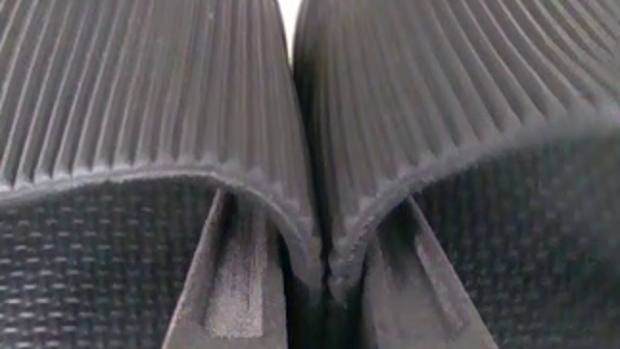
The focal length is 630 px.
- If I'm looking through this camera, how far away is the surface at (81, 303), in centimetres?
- 13.3 centimetres
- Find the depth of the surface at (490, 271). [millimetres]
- 147 millimetres
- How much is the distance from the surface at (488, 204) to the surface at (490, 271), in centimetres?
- 1.6 centimetres
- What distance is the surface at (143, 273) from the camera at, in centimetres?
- 13.8 centimetres
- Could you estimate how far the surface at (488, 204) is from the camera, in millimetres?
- 152 millimetres
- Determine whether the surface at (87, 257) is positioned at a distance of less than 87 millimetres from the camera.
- Nope
